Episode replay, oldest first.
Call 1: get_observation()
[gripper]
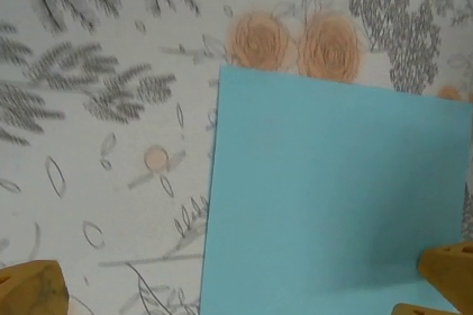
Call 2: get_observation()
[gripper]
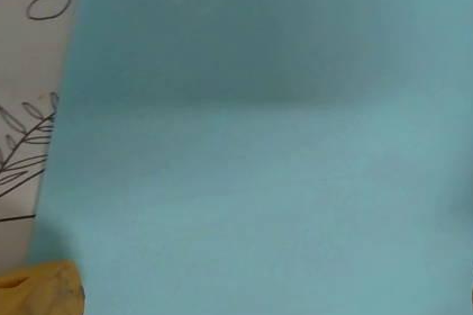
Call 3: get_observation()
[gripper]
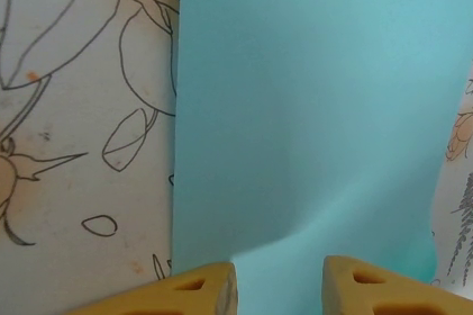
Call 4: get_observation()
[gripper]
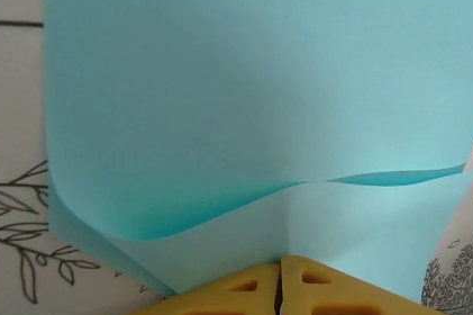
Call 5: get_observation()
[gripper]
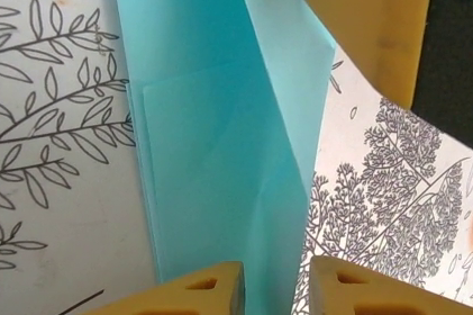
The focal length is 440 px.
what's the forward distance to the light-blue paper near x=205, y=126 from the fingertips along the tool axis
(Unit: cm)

Looking down the gripper's axis, the fingertips are behind the light-blue paper near x=205, y=126 by 1.4 centimeters.

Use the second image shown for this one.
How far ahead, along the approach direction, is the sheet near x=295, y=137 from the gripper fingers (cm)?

Projected onto the approach axis, the distance from the fingertips to the sheet near x=295, y=137 comes to 3.6 centimeters.

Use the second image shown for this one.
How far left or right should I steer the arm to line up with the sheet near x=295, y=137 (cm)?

Taken left-right from the claw, the sheet near x=295, y=137 is located 0.5 centimeters right.

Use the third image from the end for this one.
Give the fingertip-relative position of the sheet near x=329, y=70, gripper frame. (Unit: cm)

The TCP reaches the sheet near x=329, y=70 after a tool-frame translation of 1.1 centimeters right, 4.1 centimeters up and 1.7 centimeters forward.

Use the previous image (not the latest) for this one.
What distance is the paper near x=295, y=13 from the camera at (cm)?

The picture puts the paper near x=295, y=13 at a depth of 6.9 centimeters.

